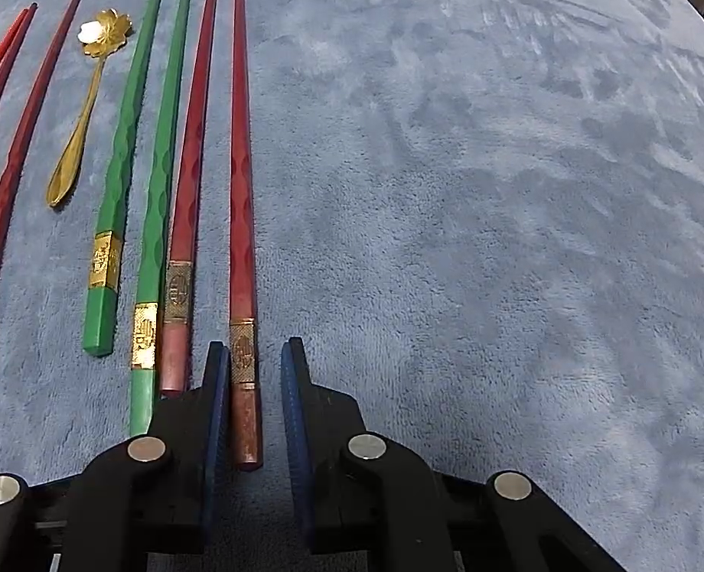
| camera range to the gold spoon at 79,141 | 15.8 cm. |
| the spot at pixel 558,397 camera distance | 12.3 cm. |
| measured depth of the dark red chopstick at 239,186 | 14.8 cm. |
